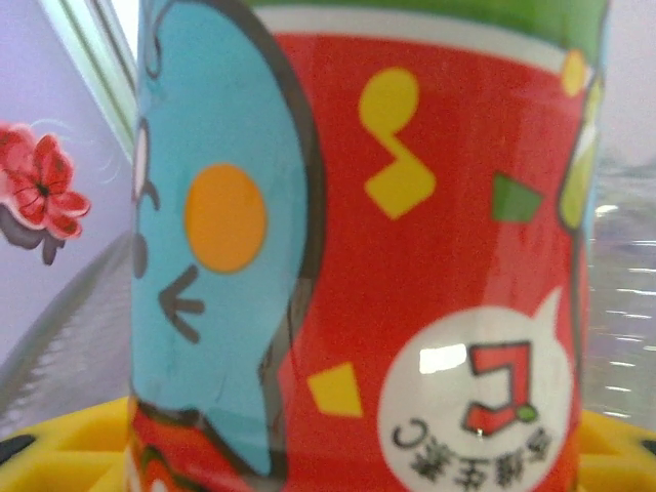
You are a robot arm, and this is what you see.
Query: Please tell me the depth of pixel (49, 367) as seen from the camera.
A. 19.4 cm B. 12.0 cm
Result: B.
Query: Please tell me the depth of pixel (269, 395) as seen from the camera.
A. 1.5 cm B. 4.6 cm C. 0.9 cm D. 2.6 cm
Result: B.
Query: Please tell me the depth of pixel (23, 299) as seen from the camera.
A. 57.1 cm B. 17.2 cm C. 31.3 cm
Result: C.
